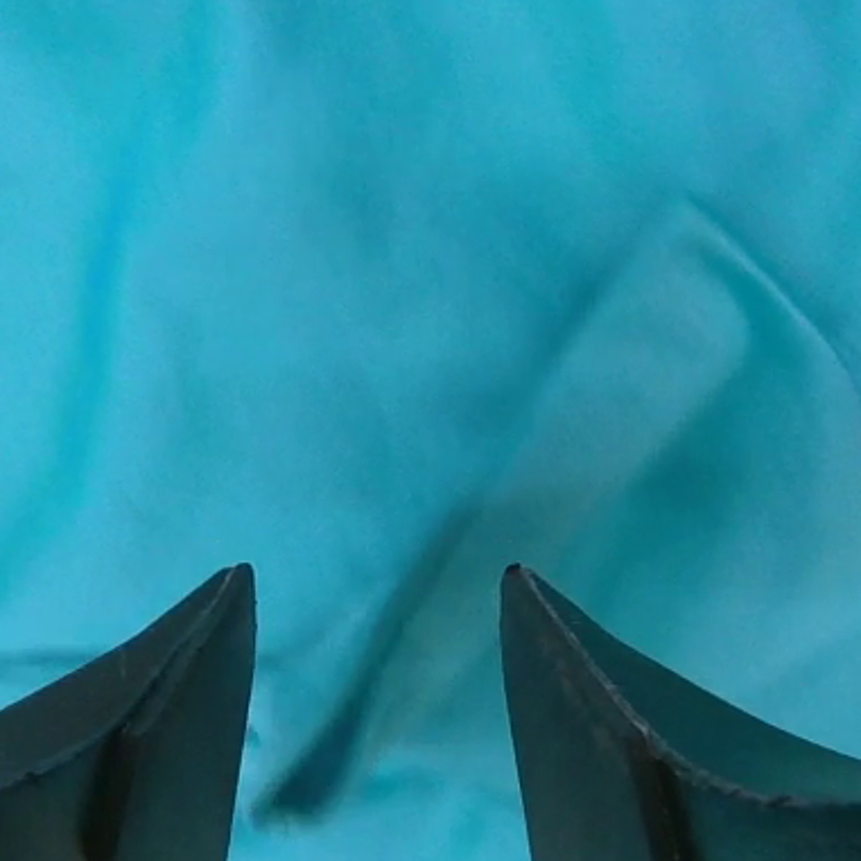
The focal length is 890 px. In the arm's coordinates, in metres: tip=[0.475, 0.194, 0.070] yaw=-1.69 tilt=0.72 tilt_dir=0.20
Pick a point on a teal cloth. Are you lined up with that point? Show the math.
Teal cloth: at (98, 265)
Where the gripper would land, going straight down: (440, 518)
Error right in the picture ~ -0.079 m
Error up in the picture ~ 0.056 m
Picture right, in the arm's axes = (cos(yaw), sin(yaw)) = (cos(-1.69), sin(-1.69)) = (-0.119, -0.993)
Picture up, in the arm's axes = (-sin(yaw), cos(yaw)) = (0.993, -0.119)
Move = error right * picture right + error up * picture up = -0.079 * (-0.119, -0.993) + 0.056 * (0.993, -0.119) = (0.065, 0.072) m
Goal = tip + move = (0.475, 0.194) + (0.065, 0.072) = (0.540, 0.266) m
Length of the move = sqrt(0.065**2 + 0.072**2) = 0.097 m
Lined up (within 0.02 m)? 0.097 >= 0.02, so no
